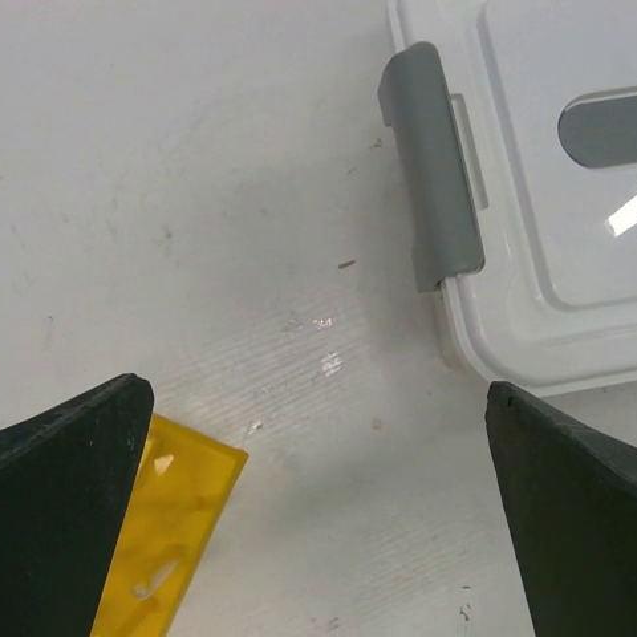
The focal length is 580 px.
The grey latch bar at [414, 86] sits 16 centimeters from the gripper's fingertips.
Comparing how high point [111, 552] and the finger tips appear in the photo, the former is lower.
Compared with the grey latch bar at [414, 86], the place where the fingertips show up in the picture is lower.
